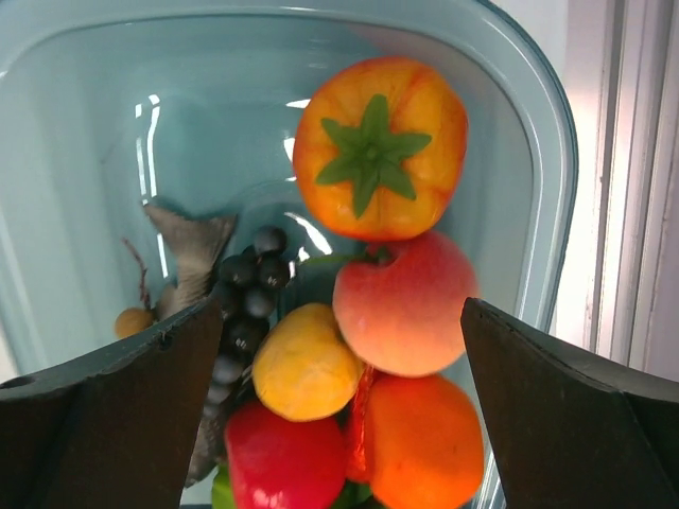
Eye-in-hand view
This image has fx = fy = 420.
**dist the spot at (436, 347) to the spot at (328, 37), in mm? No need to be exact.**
about 156 mm

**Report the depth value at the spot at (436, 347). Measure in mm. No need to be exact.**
about 182 mm

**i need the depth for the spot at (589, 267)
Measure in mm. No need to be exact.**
about 251 mm

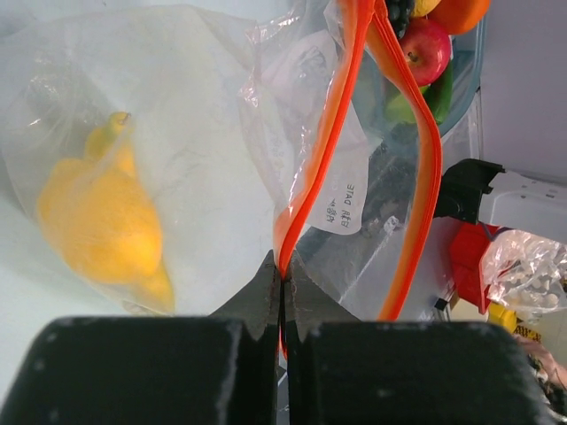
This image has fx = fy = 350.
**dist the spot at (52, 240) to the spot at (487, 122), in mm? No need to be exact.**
about 807 mm

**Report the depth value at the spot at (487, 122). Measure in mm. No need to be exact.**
about 744 mm

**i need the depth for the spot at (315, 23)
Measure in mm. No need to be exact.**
about 363 mm

